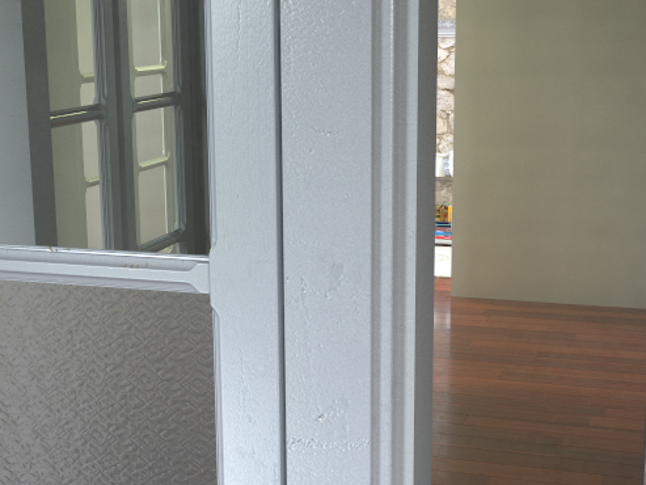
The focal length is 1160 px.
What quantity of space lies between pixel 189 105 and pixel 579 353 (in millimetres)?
5545

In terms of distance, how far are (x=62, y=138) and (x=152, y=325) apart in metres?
0.23

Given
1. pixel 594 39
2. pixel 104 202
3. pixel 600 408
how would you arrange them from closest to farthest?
1. pixel 104 202
2. pixel 600 408
3. pixel 594 39

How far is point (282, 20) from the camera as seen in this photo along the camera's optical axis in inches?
45.5

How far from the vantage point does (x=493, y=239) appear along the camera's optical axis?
301 inches

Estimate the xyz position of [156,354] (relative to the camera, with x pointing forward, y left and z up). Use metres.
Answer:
(1.30, 0.19, -0.13)

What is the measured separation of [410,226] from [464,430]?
4238 mm

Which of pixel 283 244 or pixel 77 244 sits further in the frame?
pixel 77 244

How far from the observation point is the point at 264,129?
1.19m

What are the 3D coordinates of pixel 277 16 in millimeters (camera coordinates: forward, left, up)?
(1179, 47, 229)

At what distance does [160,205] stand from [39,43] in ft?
0.72

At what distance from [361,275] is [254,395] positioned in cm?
19

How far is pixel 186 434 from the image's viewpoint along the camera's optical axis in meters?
1.31

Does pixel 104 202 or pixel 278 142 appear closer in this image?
pixel 278 142

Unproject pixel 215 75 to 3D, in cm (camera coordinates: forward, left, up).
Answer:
(120, 11, 17)

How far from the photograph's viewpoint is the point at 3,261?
1.31 metres

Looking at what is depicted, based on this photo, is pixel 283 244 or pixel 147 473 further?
pixel 147 473

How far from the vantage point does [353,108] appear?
1150 millimetres

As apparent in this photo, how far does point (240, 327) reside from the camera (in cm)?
124

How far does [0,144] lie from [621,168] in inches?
254

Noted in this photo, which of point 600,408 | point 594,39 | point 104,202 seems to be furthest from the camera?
point 594,39

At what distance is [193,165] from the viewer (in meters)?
1.24

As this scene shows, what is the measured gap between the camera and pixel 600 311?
740 cm
